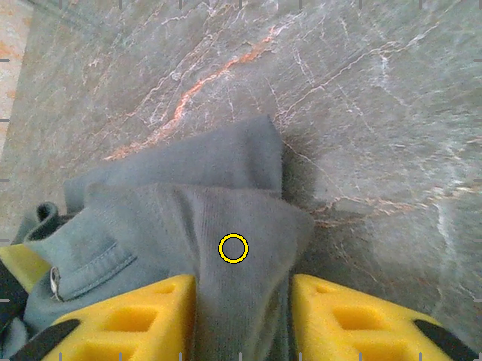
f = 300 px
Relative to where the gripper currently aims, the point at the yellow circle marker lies 3 mm to the left and 14 mm up.
